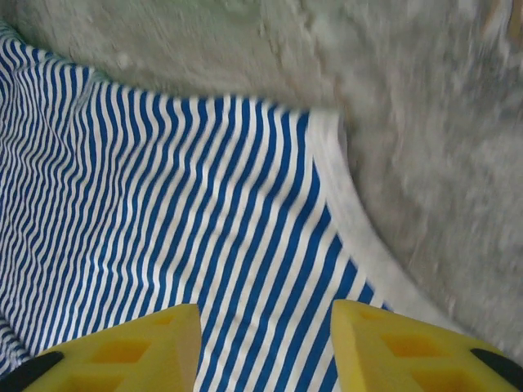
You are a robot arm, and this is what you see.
To point right at the white-trimmed armhole at (351,220), I need to shift 3.6 cm right and 0.6 cm up.
Ignoring sideways offset, the white-trimmed armhole at (351,220) is ahead of the fingertips along the tool axis by 4.6 cm.
